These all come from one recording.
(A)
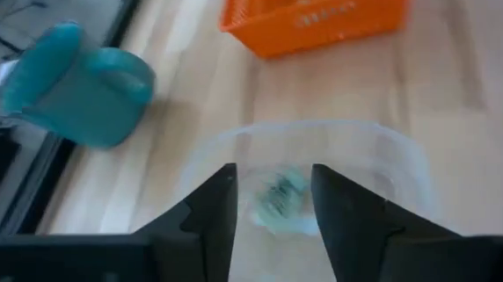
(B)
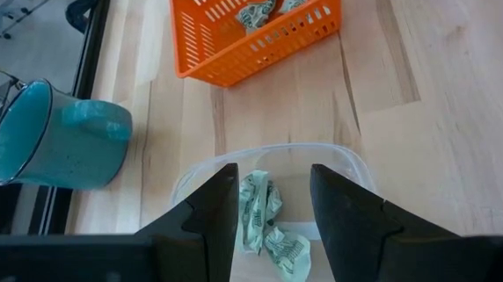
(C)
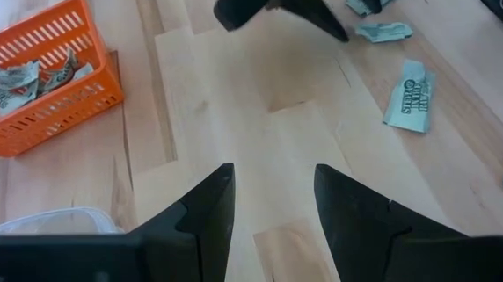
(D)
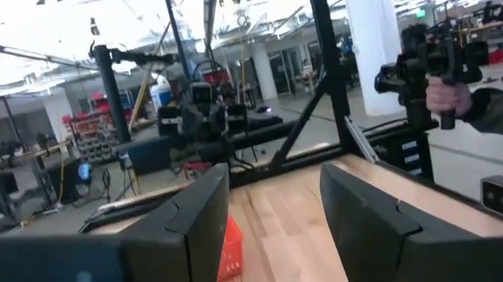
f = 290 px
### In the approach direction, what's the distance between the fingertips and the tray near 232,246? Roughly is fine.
9 inches

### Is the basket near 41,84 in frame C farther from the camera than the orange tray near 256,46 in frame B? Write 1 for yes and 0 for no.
1

